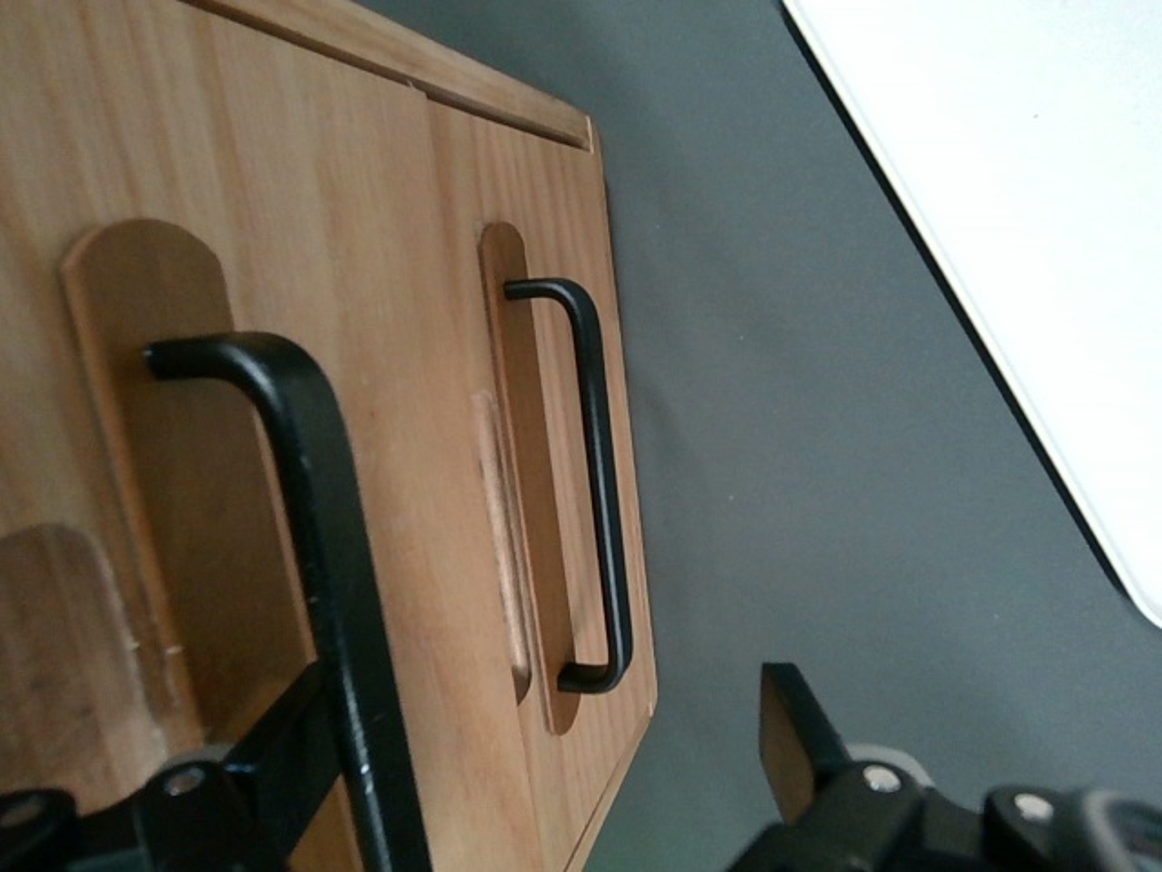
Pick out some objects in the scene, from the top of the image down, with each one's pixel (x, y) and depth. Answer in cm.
1. white board: [1021, 138]; 29.7 cm
2. wooden cabinet: [344, 171]; 18.0 cm

